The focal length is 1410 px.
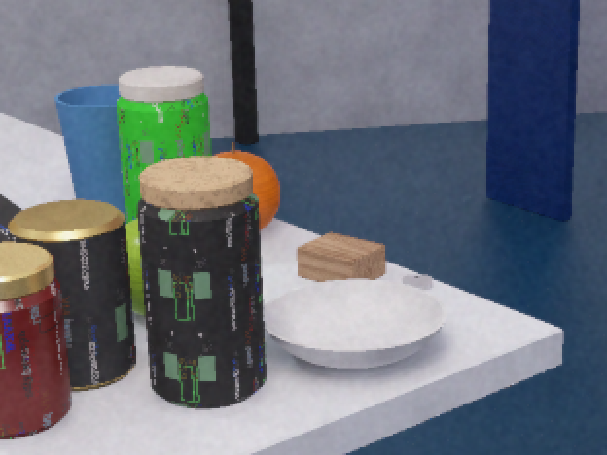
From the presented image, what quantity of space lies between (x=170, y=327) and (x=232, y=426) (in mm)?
72

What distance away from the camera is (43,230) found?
0.892 m

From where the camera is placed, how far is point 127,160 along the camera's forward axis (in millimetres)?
1107

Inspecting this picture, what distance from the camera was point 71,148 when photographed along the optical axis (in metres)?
1.208

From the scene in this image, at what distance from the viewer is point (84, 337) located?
35.76 inches

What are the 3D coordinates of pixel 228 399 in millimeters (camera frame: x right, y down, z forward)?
(-47, 108, 887)

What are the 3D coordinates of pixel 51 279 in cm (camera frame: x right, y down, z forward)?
(-15.1, 3.1, 85.6)

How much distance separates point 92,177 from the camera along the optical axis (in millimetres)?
1208

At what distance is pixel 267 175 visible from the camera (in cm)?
118.0

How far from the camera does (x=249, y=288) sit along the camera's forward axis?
2.877ft

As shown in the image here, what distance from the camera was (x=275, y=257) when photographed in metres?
1.152

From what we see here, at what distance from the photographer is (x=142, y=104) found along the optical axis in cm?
108.5

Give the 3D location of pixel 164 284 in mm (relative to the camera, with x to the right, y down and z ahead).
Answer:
(-85, 35, 866)
